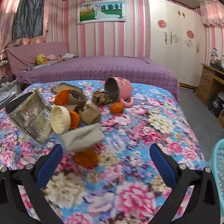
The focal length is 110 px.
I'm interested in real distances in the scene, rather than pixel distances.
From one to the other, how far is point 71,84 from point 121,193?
441 millimetres

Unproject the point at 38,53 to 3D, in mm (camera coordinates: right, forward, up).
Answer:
(-1434, 1479, 1159)

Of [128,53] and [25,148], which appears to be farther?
[128,53]

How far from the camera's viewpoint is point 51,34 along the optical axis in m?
1.807

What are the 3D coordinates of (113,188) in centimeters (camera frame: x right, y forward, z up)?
(0.3, 12.4, -11.0)

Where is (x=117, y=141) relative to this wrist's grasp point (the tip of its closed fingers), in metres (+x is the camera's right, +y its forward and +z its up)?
(0.017, 0.075, -0.019)

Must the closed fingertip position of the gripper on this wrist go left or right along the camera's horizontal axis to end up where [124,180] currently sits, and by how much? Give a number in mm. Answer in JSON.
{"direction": "right", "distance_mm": 26}

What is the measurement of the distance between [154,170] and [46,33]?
8.933 ft

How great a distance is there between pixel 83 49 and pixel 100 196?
10.420 feet

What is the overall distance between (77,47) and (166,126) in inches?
124.43

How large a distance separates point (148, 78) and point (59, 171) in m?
0.977

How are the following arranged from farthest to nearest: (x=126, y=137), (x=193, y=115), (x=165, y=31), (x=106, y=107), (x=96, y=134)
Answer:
(x=165, y=31) > (x=193, y=115) > (x=106, y=107) > (x=126, y=137) > (x=96, y=134)

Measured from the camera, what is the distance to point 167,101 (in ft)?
1.092

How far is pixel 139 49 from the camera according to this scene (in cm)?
241.4

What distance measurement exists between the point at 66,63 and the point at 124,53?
69.47 inches

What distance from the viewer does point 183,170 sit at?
0.189ft

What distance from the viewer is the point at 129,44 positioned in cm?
236.8

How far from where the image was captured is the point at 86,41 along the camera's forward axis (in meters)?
2.416

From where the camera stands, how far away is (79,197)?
0.106 meters

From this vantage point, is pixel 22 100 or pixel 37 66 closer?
pixel 22 100

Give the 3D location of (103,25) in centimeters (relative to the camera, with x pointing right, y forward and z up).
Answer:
(-19.7, 212.4, 230.6)

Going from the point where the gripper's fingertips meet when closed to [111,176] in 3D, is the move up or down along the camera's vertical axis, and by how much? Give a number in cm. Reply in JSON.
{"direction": "down", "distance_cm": 5.9}

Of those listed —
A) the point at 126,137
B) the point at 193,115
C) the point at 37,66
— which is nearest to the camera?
the point at 126,137

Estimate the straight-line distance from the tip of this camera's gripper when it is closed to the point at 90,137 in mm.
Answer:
33

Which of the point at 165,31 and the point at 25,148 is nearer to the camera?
the point at 25,148

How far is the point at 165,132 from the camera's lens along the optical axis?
214 mm

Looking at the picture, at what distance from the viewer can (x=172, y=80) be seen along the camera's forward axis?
2.886 ft
